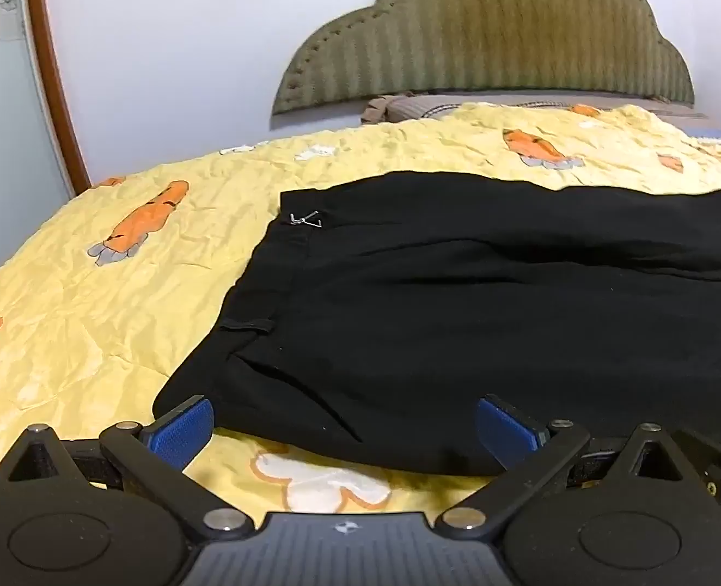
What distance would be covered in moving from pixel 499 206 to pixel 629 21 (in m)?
1.800

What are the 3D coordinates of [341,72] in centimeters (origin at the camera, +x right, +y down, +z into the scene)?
(-5.8, -72.9, 121.7)

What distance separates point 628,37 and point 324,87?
139.8 cm

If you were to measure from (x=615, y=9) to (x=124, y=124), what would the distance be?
6.666ft

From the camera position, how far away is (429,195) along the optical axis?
0.391 metres

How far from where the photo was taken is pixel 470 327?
0.247 metres

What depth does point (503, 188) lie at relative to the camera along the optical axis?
393 millimetres

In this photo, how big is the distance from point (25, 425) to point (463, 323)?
1.026 ft

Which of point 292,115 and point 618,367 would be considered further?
point 292,115

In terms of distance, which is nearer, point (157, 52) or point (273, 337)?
point (273, 337)

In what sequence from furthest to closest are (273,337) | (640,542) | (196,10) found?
(196,10) > (273,337) > (640,542)

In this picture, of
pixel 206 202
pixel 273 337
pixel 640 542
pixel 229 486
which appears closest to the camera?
pixel 640 542

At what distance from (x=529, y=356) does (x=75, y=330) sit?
35.5 cm

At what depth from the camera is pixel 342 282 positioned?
0.293m

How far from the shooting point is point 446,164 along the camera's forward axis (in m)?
0.520

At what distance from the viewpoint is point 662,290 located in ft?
0.853

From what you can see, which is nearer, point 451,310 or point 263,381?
point 263,381

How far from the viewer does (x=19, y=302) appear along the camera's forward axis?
343mm

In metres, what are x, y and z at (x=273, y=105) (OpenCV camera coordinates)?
(-0.290, -0.635, 1.265)

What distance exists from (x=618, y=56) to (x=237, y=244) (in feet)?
6.110

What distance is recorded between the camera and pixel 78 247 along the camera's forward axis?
1.440 feet

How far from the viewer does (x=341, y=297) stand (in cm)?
28.1

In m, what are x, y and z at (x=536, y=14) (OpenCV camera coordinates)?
(0.678, -1.058, 1.185)
